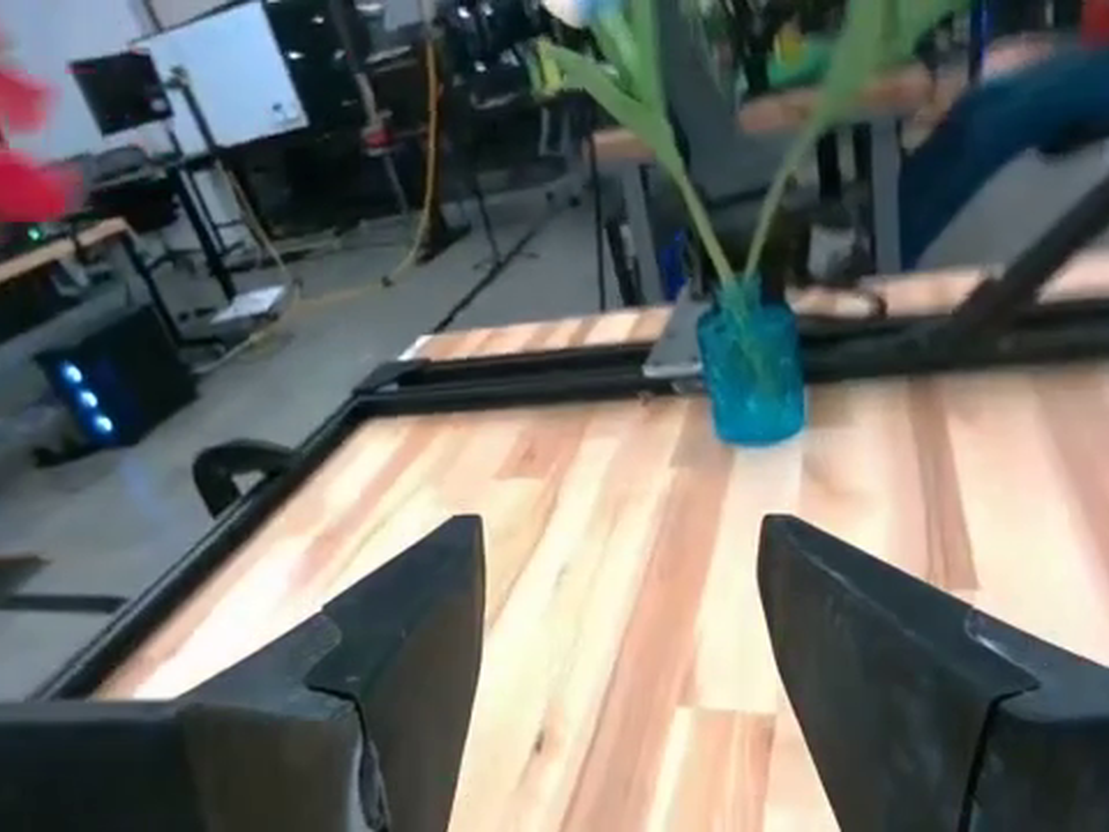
How broad is the blue vase seen at <747, 350>?
Approx. 6.2 centimeters.

depth from camera for the blue vase seen at <747, 350>
Approx. 48.8 centimeters.

